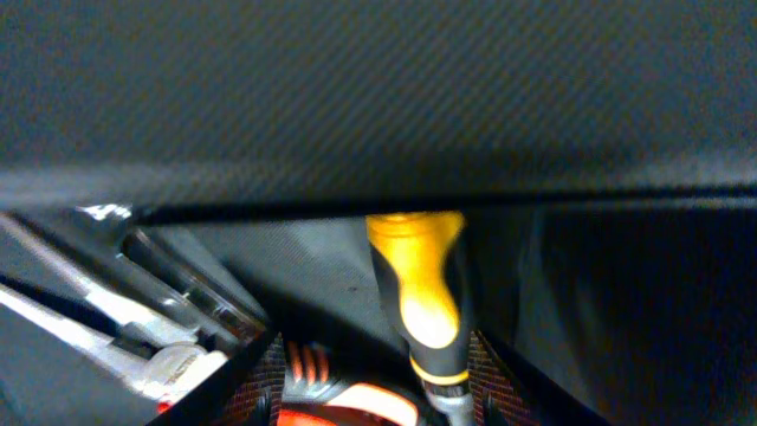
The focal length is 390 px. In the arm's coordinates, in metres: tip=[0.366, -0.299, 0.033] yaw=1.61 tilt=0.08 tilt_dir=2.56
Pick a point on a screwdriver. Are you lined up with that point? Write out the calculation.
Screwdriver: at (421, 271)
Going straight down, the gripper lands at: (372, 271)
Gap right in the picture ≈ 0.011 m
Gap up in the picture ≈ 0.021 m
Picture right, in the arm's axes = (cos(yaw), sin(yaw)) = (cos(1.61), sin(1.61)) = (-0.039, 0.999)
Picture up, in the arm's axes = (-sin(yaw), cos(yaw)) = (-0.999, -0.039)
Move = gap right × picture right + gap up × picture up = 0.011 × (-0.039, 0.999) + 0.021 × (-0.999, -0.039) = (-0.021, 0.010) m
New position = tip + move = (0.366, -0.299) + (-0.021, 0.010) = (0.345, -0.289) m
Distance to move = √((-0.021)² + 0.010²) = 0.023 m
Lined up (within 0.02 m)? 0.023 ≥ 0.02, so no
